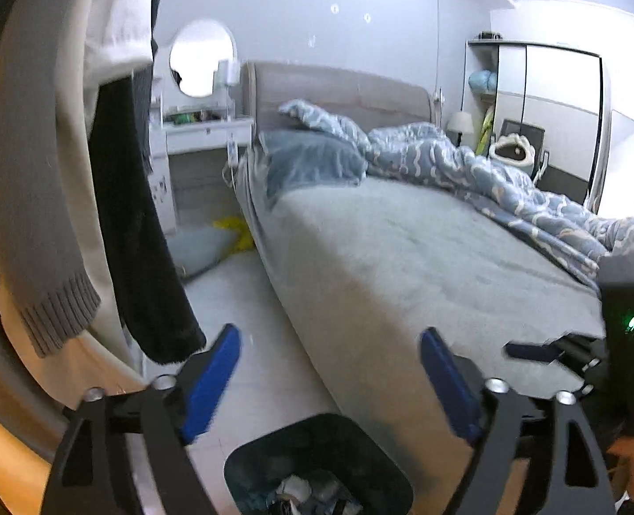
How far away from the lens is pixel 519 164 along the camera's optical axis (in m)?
1.51

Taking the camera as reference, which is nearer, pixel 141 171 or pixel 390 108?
pixel 141 171

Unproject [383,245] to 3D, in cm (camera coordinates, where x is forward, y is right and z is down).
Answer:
(54.8, 13.6, -2.5)

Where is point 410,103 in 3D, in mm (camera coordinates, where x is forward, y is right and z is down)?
(1813, 730, -1225)

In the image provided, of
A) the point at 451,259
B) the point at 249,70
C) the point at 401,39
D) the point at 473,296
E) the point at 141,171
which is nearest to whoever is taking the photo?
the point at 141,171

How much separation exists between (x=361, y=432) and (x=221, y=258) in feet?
3.68

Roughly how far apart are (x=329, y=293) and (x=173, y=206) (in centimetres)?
119.7

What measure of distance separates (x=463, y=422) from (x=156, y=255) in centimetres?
41.8

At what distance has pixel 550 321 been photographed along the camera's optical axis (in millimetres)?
314

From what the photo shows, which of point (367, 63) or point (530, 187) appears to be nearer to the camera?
point (530, 187)

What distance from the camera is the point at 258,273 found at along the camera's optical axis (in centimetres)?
121.4

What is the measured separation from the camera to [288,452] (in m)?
0.39

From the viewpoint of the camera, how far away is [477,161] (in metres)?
0.83

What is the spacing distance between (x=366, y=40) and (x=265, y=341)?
2.14 m

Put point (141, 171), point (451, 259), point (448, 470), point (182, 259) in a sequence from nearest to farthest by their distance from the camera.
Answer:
1. point (448, 470)
2. point (141, 171)
3. point (451, 259)
4. point (182, 259)

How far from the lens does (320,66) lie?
150.6 centimetres

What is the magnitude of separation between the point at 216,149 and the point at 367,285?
1.44m

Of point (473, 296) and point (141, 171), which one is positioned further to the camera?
point (473, 296)

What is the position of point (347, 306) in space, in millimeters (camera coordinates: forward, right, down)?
(510, 57, 94)

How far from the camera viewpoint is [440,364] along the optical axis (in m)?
0.09

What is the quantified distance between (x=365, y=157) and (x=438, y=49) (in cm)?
185.5

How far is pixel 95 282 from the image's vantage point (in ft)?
0.82

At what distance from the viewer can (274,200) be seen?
94.7cm
